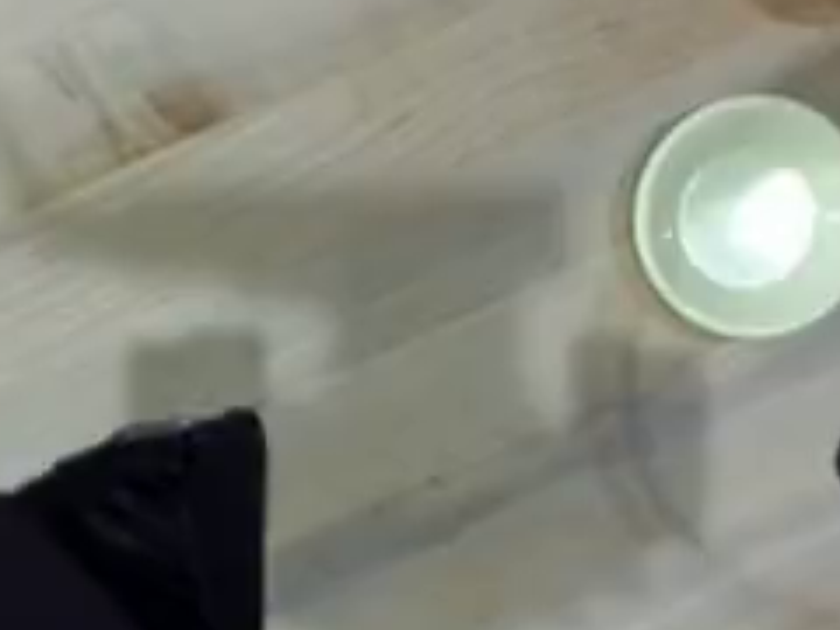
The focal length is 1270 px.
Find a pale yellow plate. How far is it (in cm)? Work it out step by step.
Position in the image: (750, 197)
Edge pixels: (754, 96), (754, 337)
Size in the image = 337 - 96 = 241 px
Physical size: about 7.9 cm
Distance from the camera = focal length * physical size / size in the image = 1270 * 7.9 / 241 = 41.6 cm
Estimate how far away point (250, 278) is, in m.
0.424
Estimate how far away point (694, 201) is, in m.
0.423
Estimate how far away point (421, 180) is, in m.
0.424
